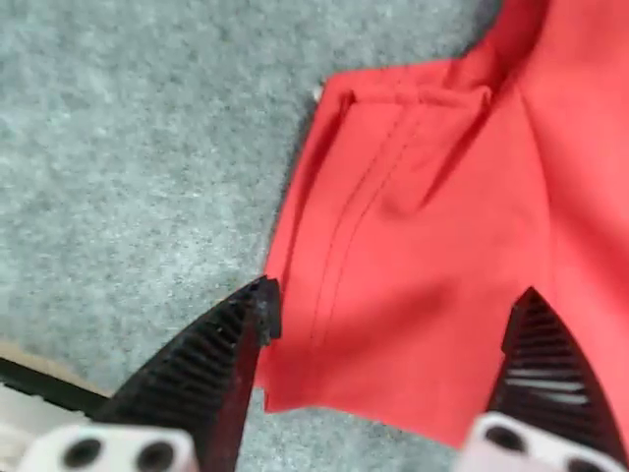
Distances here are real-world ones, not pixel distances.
The Euclidean distance from the spot at (245, 131) to the spot at (40, 415) measures 12.2 centimetres.
Relative to the camera, the spot at (522, 437) sits at a depth of 7.6 centimetres.
The spot at (522, 437) and the spot at (62, 443) are 7.6 centimetres apart.
Along the camera's viewing axis, the spot at (80, 348) is 15.4 centimetres out.
Of the spot at (62, 443) and the spot at (40, 415), the camera is farther from the spot at (40, 415).
